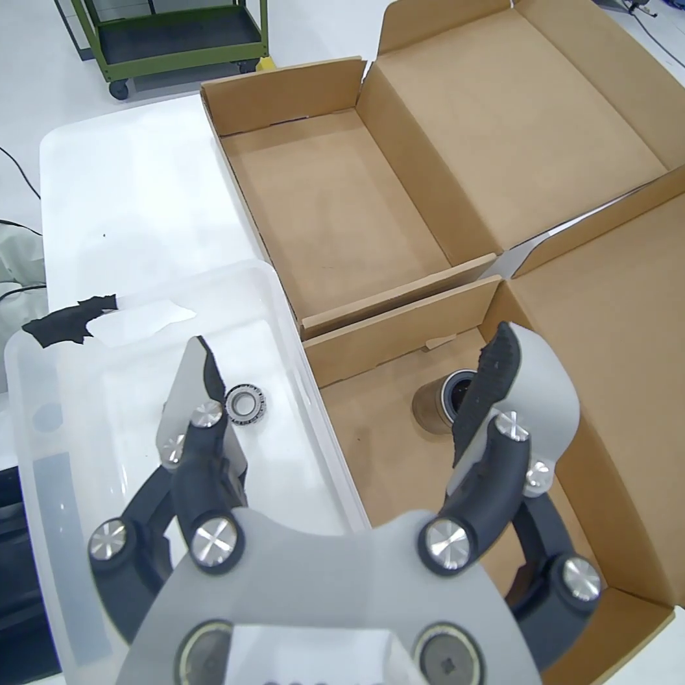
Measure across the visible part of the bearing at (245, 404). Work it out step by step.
Real size ≈ 3.6 cm
Opposite edges: (245, 384), (245, 425)
Size in the image = 425 - 384 = 41 px
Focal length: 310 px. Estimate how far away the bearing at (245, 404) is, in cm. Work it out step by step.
Depth = focal length × real size / size in the image = 310 × 3.6 / 41 = 27.2 cm
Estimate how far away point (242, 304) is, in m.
0.33
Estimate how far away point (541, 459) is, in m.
0.08
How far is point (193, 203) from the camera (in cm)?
36.3
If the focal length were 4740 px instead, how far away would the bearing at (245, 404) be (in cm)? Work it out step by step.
Depth = focal length × real size / size in the image = 4740 × 3.6 / 41 = 416.2 cm
